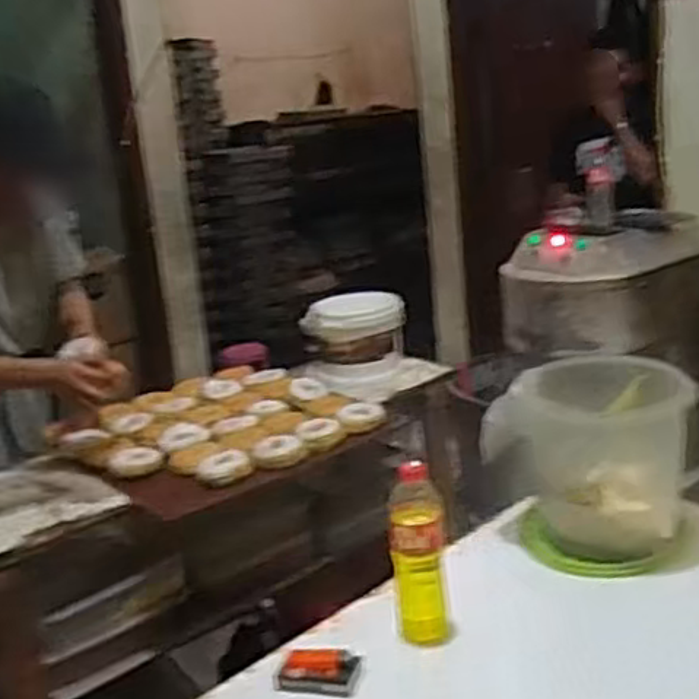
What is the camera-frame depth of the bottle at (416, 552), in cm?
111.8
